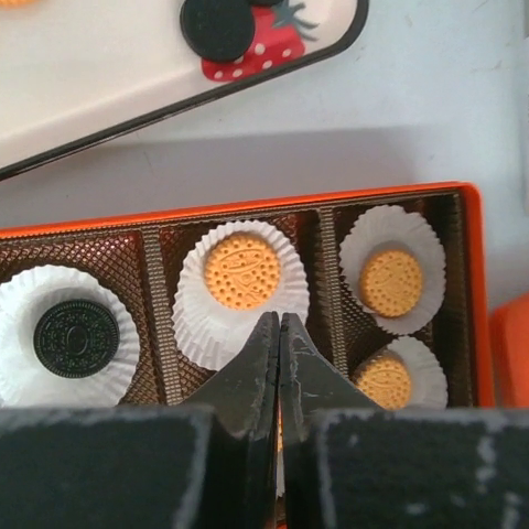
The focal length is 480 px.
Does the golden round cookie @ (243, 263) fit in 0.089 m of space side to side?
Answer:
Yes.
